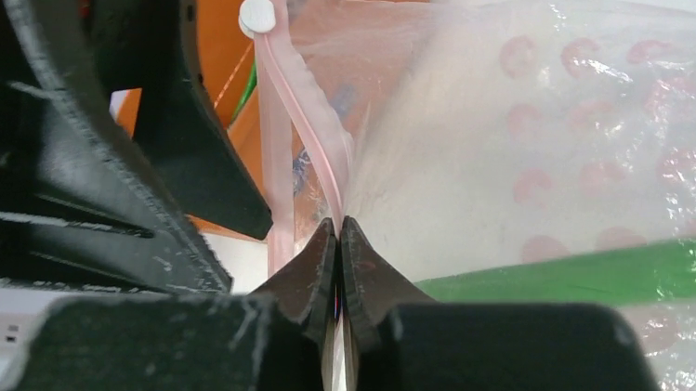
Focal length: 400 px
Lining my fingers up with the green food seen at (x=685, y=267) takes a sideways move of 0.212 m to the right.
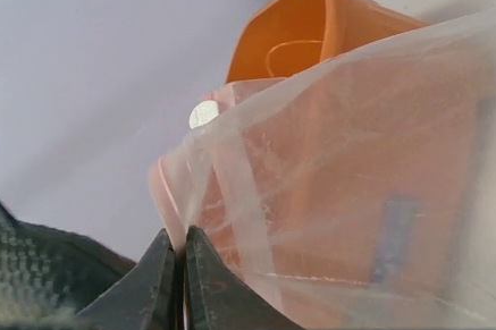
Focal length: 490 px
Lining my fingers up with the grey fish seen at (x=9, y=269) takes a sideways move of 0.063 m to the left.
